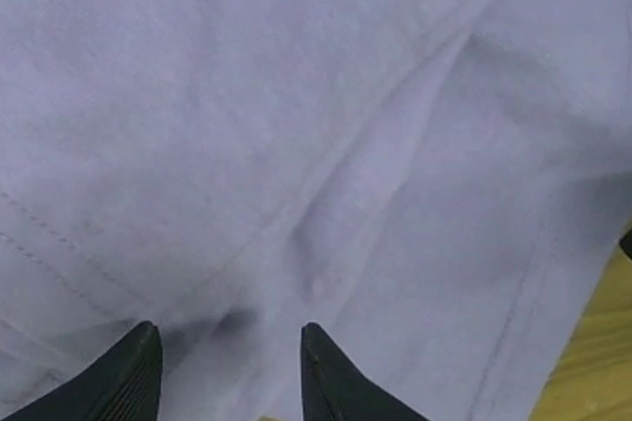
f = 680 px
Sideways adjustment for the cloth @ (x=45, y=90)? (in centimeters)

Left: 3.6 centimeters.

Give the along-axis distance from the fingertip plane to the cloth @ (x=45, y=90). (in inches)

1.2 inches.

